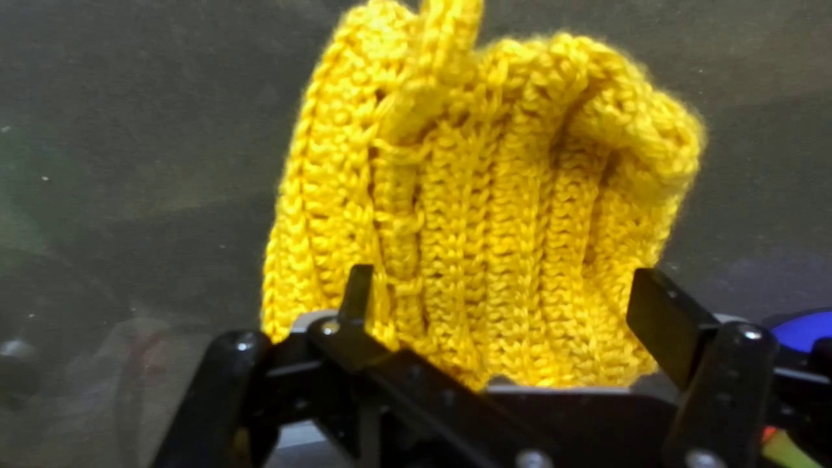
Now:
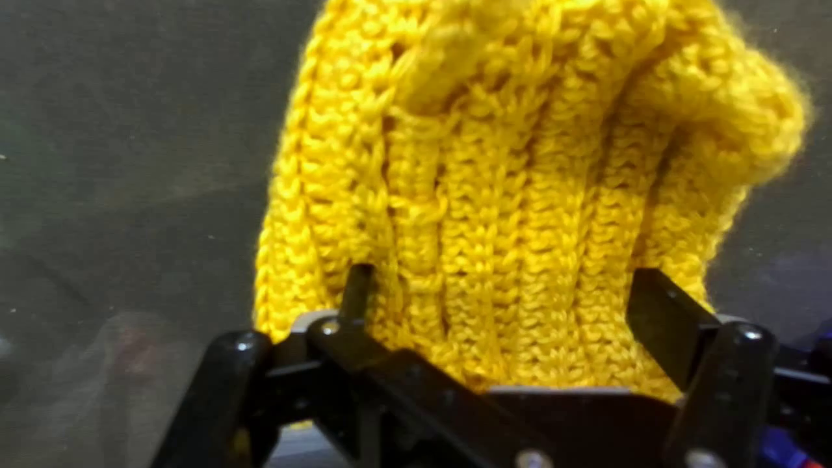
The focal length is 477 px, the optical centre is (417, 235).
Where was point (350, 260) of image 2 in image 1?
[342, 269]
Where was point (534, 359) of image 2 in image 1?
[501, 349]
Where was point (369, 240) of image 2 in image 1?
[358, 249]
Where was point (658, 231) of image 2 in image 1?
[603, 238]
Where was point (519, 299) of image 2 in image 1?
[485, 296]
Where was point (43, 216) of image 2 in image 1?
[78, 229]
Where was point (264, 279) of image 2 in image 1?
[270, 283]
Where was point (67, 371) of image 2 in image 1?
[91, 367]
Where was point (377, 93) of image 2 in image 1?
[364, 128]
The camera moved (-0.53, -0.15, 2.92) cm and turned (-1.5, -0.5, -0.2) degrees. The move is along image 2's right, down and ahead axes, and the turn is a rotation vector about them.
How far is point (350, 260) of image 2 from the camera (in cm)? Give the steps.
Same point in image 1: (342, 269)
Lens distortion: small
Without the rotation = (342, 269) rotated by (1.5, 0.5, 0.2) degrees = (346, 256)
Shift in x = 346 - 350 = -4 px, too small to triangulate
Depth by eye: about 15.2 cm
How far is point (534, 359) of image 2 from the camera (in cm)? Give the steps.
Same point in image 1: (501, 349)
Lens distortion: small
Without the rotation = (501, 349) rotated by (1.5, 0.5, 0.2) degrees = (504, 336)
Shift in x = 504 - 534 = -30 px
Pixels from centre = 504 - 417 = 87 px
Depth = (focal length * move right - pixels from centre * move ahead) / shift = (477 * (-0.53) - 87 * 2.92) / (-30) = (-252.81 - 254.04) / (-30) = -506.85 / (-30) = 16.9 cm
